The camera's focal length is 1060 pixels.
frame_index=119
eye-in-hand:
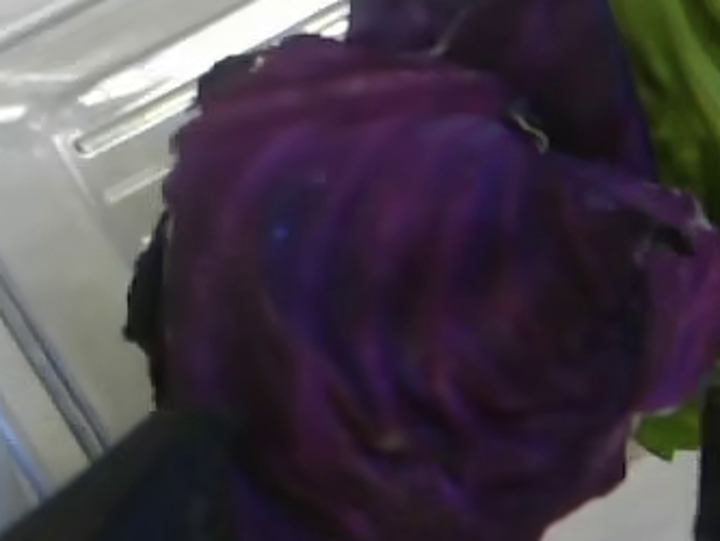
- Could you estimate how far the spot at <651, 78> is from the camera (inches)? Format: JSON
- {"answer_in": 7.8}
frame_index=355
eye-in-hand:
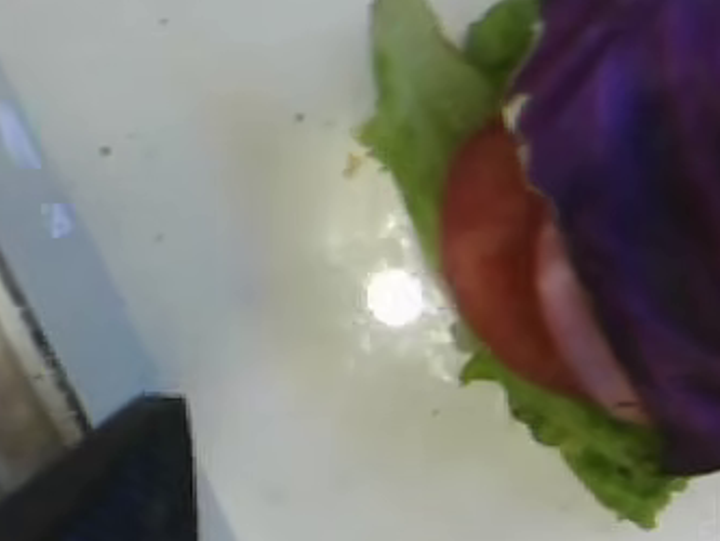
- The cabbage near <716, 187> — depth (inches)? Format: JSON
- {"answer_in": 6.9}
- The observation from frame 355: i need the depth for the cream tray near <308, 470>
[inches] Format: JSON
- {"answer_in": 9.8}
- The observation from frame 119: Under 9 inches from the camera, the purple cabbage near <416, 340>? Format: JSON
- {"answer": true}
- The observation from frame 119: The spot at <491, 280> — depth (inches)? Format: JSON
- {"answer_in": 6.7}
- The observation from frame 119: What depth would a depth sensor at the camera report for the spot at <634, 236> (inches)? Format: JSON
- {"answer_in": 7.0}
